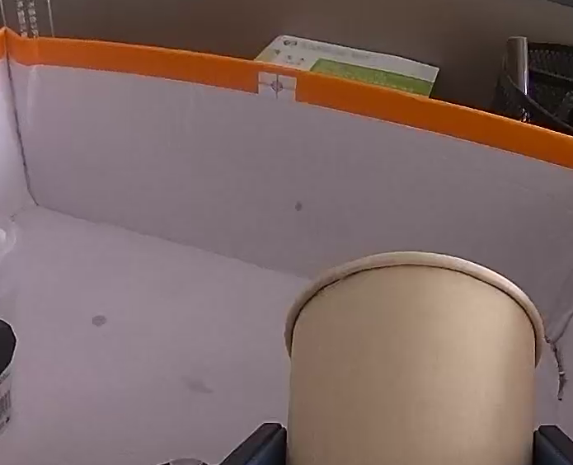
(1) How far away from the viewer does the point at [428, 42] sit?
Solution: approximately 30.5 centimetres
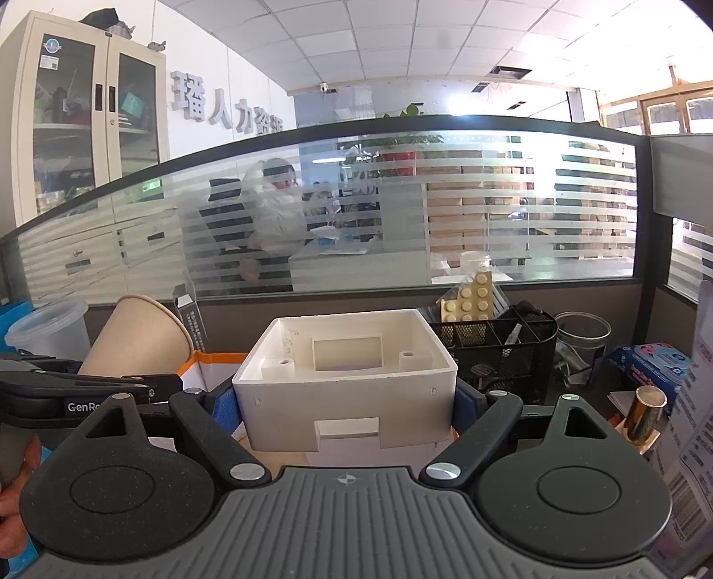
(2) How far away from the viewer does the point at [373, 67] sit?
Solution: approximately 356.3 centimetres
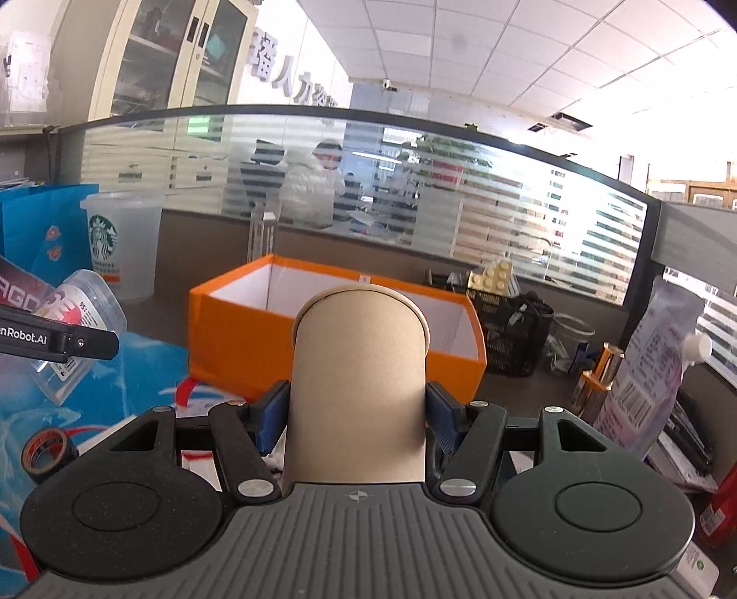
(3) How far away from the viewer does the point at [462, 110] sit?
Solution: approximately 427.0 centimetres
